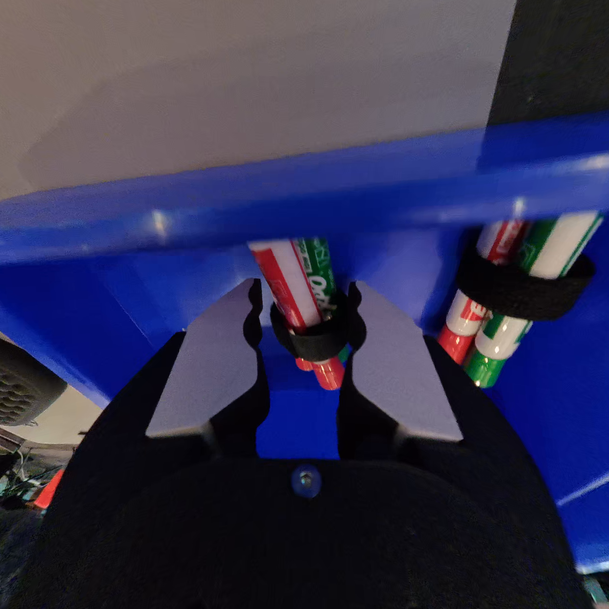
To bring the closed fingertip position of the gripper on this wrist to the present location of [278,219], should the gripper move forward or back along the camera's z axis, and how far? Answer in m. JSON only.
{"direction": "back", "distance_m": 0.086}

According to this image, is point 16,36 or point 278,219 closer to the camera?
point 278,219

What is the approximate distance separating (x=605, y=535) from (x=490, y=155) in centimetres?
18.1

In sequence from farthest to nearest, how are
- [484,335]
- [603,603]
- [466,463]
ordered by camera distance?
[603,603] → [484,335] → [466,463]

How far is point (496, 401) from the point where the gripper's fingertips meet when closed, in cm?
16.4

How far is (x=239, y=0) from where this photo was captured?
0.085 m

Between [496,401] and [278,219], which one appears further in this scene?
[496,401]

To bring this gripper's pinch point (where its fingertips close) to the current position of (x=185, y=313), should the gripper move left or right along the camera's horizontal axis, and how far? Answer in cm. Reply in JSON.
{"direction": "left", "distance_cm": 8.6}

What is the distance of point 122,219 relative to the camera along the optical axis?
0.200 feet

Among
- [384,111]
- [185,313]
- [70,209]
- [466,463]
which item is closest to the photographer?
[466,463]

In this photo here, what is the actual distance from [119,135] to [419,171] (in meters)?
0.130

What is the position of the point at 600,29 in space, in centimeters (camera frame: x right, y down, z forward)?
(9.5, -8.8, 8.2)

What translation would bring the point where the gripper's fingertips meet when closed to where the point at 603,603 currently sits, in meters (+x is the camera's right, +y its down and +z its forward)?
(1.935, 1.948, 1.512)

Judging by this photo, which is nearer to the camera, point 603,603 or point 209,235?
point 209,235

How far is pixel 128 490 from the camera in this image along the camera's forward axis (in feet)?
0.166

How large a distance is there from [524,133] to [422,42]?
0.046 m

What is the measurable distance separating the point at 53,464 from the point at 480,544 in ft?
14.291

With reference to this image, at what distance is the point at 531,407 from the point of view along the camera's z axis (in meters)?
0.153

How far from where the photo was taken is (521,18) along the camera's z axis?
0.269ft

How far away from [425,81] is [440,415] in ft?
0.375

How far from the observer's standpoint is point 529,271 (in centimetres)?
10.0

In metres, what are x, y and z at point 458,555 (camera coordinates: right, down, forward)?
(0.025, 0.040, 0.041)

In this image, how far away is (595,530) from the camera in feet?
0.403

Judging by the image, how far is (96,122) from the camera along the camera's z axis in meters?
0.111

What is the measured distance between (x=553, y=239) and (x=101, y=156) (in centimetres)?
19.1

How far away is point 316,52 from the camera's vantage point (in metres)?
0.091

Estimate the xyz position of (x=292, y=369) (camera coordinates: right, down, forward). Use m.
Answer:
(-0.010, 0.054, 0.212)
